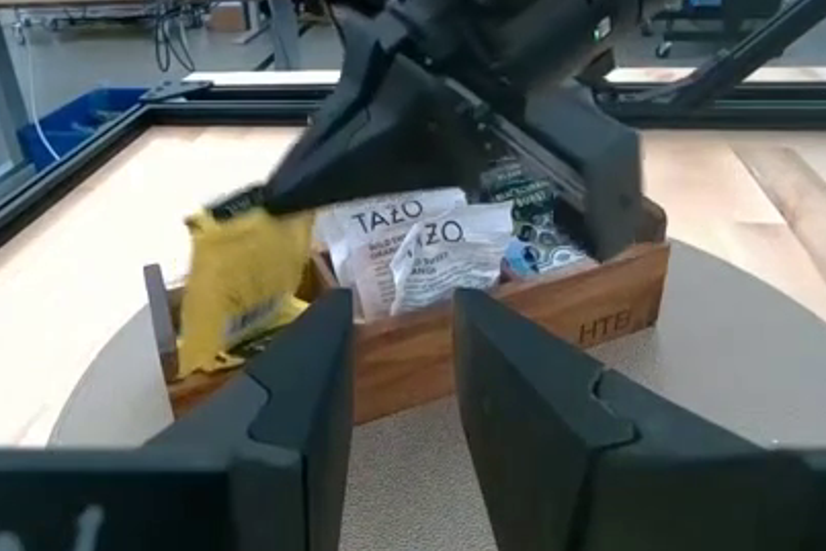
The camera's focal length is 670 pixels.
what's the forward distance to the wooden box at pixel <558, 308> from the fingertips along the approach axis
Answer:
18.0 centimetres
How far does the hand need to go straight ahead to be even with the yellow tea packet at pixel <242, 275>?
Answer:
13.6 centimetres
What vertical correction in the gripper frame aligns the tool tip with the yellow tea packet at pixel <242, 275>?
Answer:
down: 5.7 centimetres
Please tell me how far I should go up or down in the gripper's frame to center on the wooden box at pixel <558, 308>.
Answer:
down: 9.6 centimetres
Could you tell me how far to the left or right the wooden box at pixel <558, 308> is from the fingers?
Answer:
right: 8.9 centimetres
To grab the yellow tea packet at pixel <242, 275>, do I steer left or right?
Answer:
left
